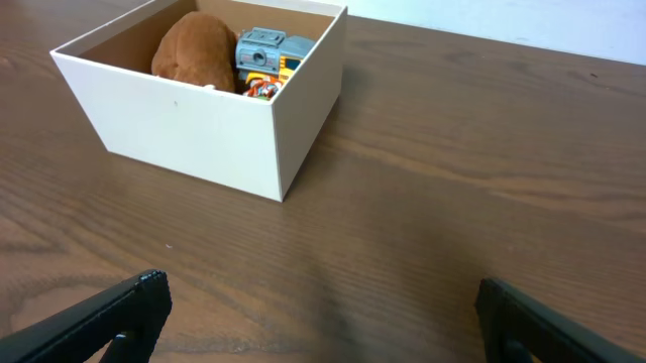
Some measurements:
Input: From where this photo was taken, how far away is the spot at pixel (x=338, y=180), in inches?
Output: 12.0 in.
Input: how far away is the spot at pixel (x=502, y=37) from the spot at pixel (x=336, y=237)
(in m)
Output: I'd say 0.468 m.
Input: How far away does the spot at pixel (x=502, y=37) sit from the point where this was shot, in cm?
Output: 52.0 cm.
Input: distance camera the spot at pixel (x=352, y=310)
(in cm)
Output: Approximately 22.3 cm.
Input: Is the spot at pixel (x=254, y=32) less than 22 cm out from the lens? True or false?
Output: false
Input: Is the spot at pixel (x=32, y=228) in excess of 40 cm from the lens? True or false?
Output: false
